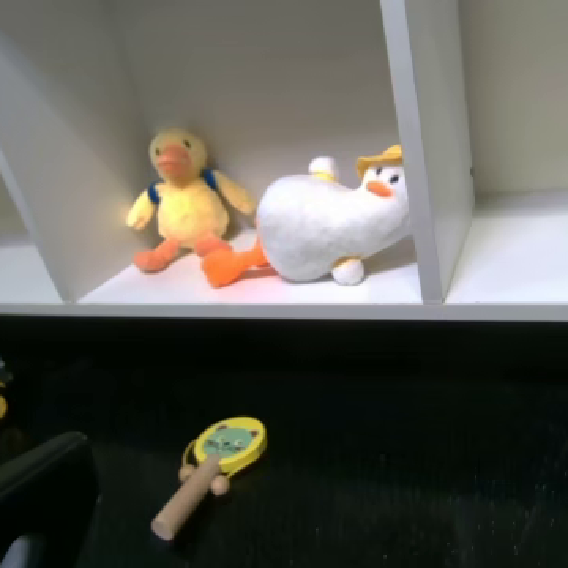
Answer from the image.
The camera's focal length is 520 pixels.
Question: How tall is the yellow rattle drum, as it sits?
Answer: 17 mm

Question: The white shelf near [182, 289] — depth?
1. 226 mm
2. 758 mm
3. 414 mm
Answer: 3

